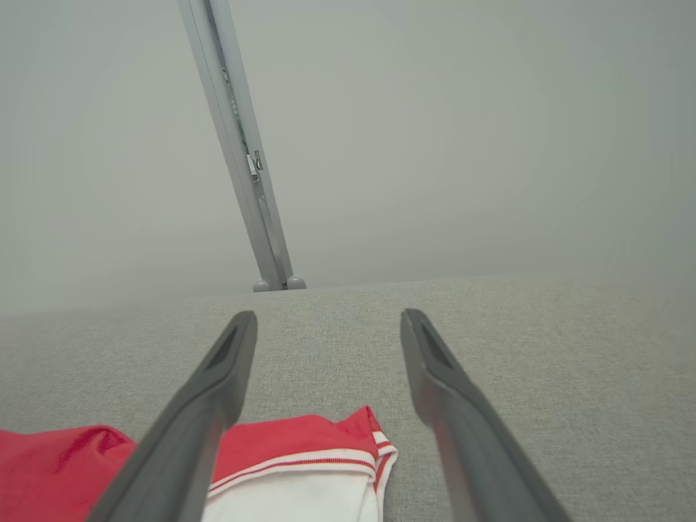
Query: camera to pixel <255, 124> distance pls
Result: It's about 63.9 cm away.
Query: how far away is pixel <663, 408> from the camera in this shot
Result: 23.4 cm.
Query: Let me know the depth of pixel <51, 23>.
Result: Pixel <51, 23> sits about 58.2 cm away.
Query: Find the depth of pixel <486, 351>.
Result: I'd say 30.0 cm.
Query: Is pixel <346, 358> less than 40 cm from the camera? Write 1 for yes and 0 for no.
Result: 1
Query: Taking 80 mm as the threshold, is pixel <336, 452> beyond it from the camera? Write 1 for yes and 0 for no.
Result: 1
